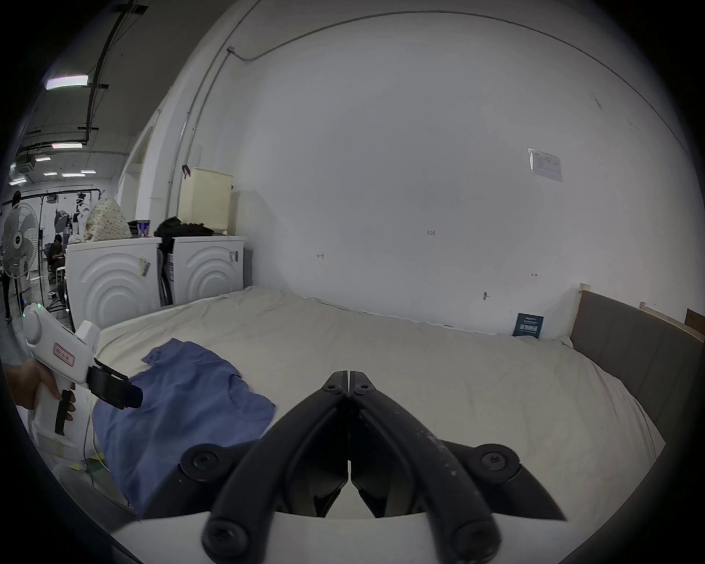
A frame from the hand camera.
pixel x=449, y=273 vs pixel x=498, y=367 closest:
pixel x=498, y=367
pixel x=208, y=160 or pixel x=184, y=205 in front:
pixel x=184, y=205
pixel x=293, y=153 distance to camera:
1282 millimeters
